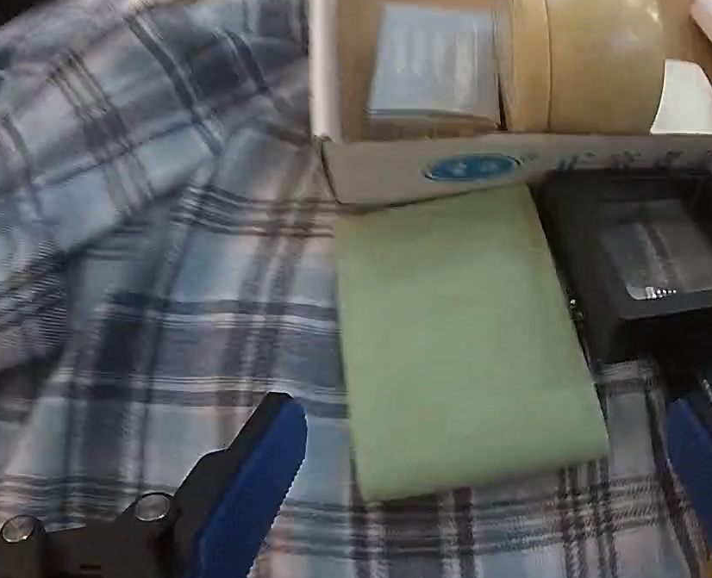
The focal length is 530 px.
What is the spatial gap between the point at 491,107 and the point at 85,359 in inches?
6.36

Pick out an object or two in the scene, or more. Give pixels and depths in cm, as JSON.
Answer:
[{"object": "cream round tin", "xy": [587, 45], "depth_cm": 13.1}, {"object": "black framed case", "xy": [669, 264], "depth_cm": 16.7}, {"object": "blue-grey packet", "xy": [436, 66], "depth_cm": 18.4}, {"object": "plaid shirt", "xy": [57, 226], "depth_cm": 17.1}, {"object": "white adapter", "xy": [690, 96], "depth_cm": 17.2}, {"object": "green flat box", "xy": [458, 329], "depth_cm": 15.6}]

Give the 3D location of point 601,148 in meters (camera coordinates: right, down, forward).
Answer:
(0.078, -0.046, 0.153)

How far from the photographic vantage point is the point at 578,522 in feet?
0.436

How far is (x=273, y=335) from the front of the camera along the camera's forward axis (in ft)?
0.549

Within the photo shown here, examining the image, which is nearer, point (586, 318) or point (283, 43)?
point (586, 318)

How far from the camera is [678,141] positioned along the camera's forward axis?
149 millimetres

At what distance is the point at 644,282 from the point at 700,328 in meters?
0.042

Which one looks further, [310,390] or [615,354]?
[310,390]

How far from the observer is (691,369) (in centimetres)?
12.8

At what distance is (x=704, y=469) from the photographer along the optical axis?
0.078 metres

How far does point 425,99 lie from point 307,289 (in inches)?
3.04

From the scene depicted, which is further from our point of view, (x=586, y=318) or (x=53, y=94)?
(x=53, y=94)

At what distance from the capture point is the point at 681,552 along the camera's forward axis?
0.403 ft

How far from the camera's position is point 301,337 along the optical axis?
0.546 feet

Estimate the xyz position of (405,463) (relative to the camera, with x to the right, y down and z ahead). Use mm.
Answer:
(12, 48, 139)

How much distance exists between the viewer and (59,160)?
18.3 cm

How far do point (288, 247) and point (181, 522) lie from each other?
0.389 feet
